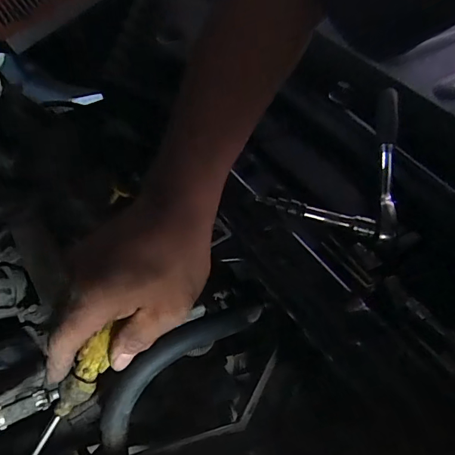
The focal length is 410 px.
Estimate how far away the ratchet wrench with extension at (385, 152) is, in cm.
40.7
